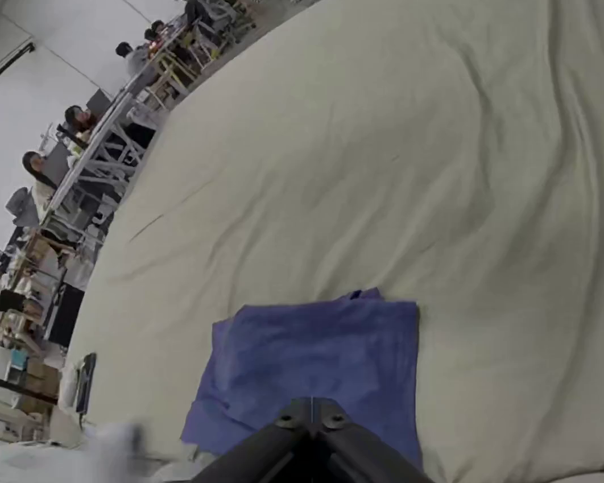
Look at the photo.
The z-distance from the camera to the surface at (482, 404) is 20.7 cm.
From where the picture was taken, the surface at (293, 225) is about 45.5 cm away.
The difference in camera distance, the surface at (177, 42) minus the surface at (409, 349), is 398.8 cm.
